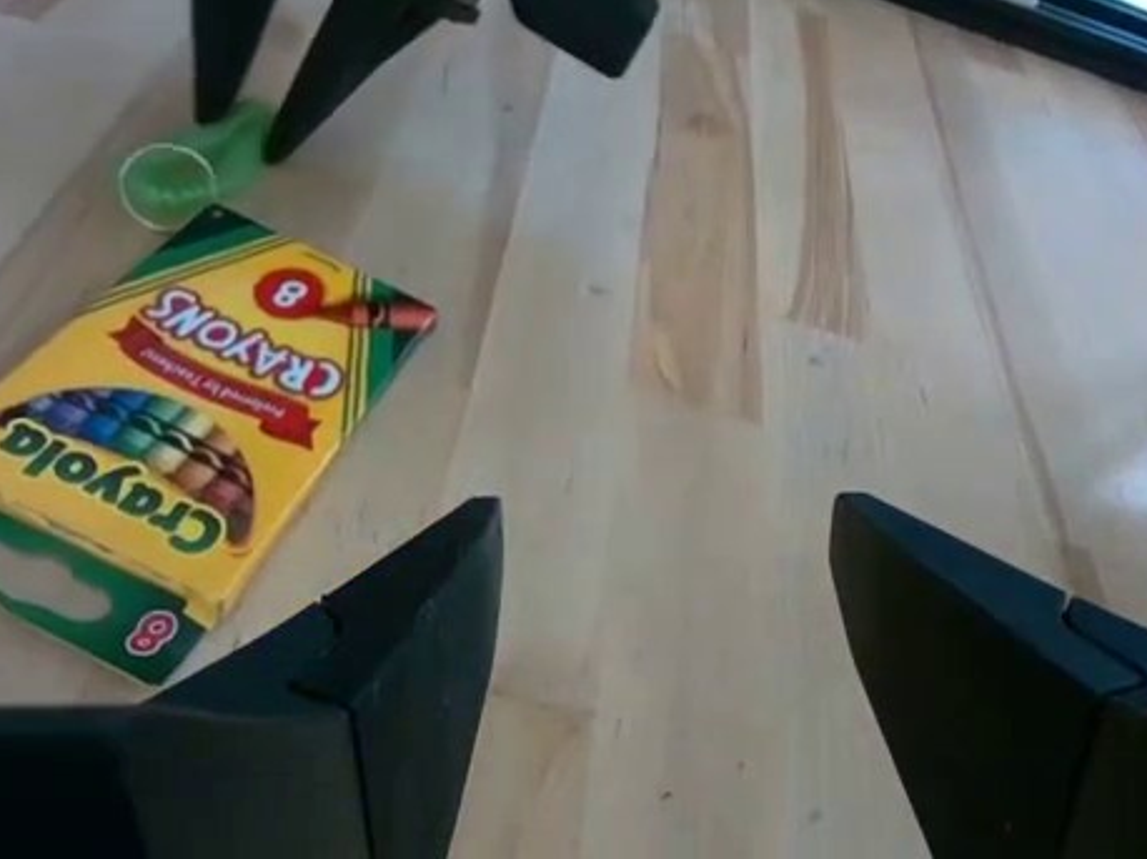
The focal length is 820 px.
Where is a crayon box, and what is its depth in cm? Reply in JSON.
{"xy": [103, 494], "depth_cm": 16.9}
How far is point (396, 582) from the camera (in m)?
0.079
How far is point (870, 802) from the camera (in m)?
0.187
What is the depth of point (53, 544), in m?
0.167
